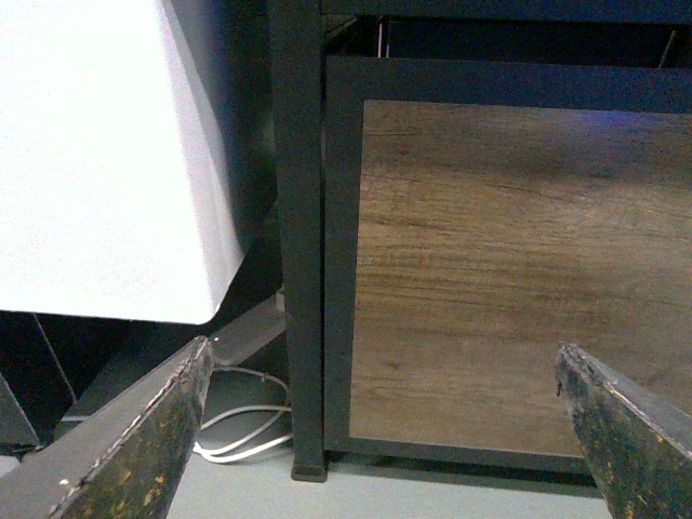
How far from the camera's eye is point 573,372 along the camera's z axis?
0.09 m

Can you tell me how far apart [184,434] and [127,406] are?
0.056 ft

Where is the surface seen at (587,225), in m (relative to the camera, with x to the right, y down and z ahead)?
(0.196, -0.032, 0.348)

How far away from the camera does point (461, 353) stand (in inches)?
17.34

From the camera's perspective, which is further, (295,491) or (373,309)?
(295,491)

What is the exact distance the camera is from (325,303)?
41.9 centimetres

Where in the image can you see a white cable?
(243, 439)

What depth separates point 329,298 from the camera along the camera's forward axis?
0.41m

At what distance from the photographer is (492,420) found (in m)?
0.50

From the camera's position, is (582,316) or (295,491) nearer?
(582,316)

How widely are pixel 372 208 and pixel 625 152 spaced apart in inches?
7.60

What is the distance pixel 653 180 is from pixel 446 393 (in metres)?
0.29

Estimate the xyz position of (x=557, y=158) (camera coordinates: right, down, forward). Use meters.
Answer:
(0.159, -0.080, 0.322)

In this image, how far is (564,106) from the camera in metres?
0.30

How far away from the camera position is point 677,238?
1.145 ft

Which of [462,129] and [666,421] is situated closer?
[666,421]

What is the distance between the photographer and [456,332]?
0.42 m

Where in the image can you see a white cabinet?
(98, 162)
